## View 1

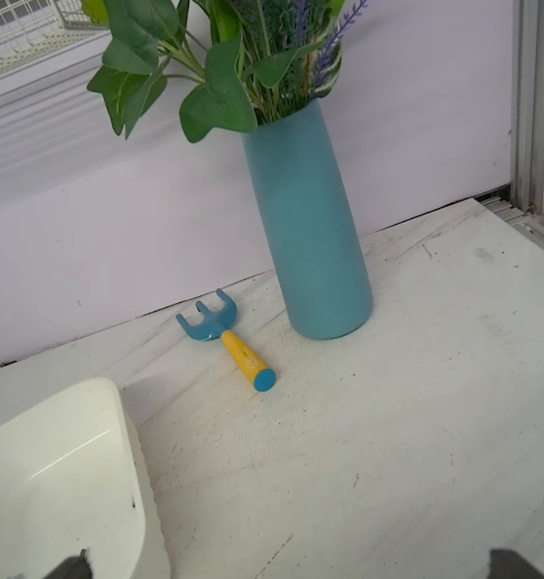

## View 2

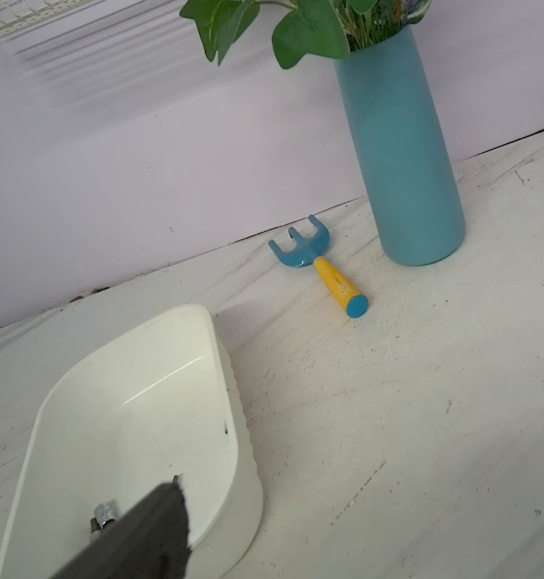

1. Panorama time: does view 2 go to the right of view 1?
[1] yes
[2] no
2
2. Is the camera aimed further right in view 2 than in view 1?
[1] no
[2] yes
1
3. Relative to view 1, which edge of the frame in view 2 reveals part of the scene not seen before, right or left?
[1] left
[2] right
1
